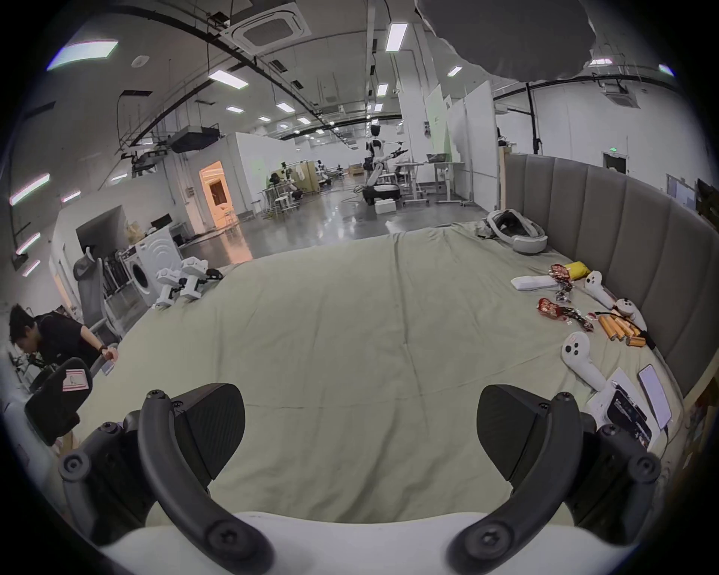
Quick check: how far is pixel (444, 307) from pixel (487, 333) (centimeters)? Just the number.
12.3
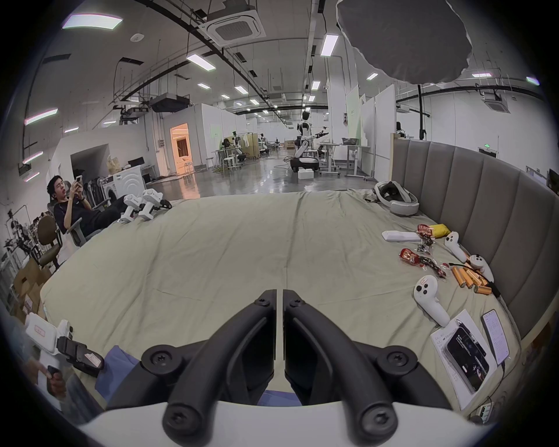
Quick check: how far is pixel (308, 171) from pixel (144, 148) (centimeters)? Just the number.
717.2
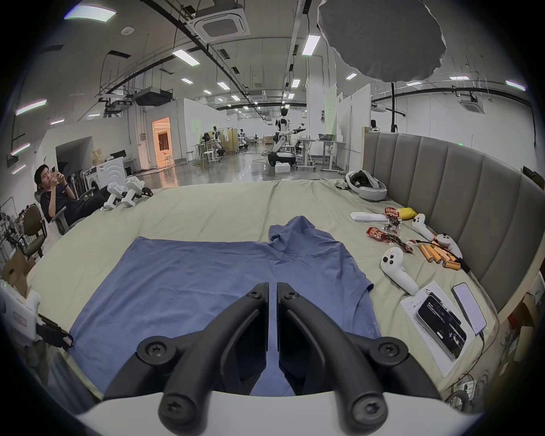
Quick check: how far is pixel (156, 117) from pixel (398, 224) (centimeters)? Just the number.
861.3
